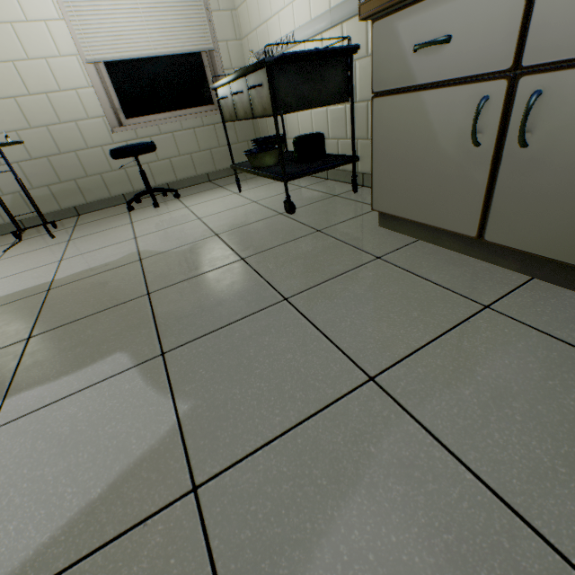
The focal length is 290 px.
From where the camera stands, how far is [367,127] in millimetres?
2141

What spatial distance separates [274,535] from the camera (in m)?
0.54

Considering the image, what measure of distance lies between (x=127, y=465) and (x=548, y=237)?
1384 mm

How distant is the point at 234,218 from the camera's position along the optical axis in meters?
2.20

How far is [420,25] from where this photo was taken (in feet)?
3.35

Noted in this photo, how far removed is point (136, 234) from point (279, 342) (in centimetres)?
182

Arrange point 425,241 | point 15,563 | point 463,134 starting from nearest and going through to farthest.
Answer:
point 15,563 < point 463,134 < point 425,241

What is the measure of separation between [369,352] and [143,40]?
3673 mm

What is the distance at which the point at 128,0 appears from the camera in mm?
2666

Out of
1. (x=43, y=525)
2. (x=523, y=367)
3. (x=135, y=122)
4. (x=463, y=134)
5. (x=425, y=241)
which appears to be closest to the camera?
(x=43, y=525)

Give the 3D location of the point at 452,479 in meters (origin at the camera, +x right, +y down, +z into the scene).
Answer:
(0.33, 0.38, 0.57)

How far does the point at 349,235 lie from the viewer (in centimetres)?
161

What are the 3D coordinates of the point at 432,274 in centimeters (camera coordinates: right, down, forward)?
(59, -5, 117)

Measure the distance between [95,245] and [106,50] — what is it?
2031mm

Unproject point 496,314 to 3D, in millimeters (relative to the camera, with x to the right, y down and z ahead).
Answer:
(670, 88, 922)

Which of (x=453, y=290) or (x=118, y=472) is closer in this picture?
(x=118, y=472)

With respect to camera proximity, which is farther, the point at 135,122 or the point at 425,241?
the point at 135,122

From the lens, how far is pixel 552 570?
0.45 meters

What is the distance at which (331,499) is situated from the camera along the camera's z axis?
57 cm

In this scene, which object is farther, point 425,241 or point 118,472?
point 425,241

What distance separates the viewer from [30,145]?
2779 mm

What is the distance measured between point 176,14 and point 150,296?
3162mm

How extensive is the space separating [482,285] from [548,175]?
1.27ft
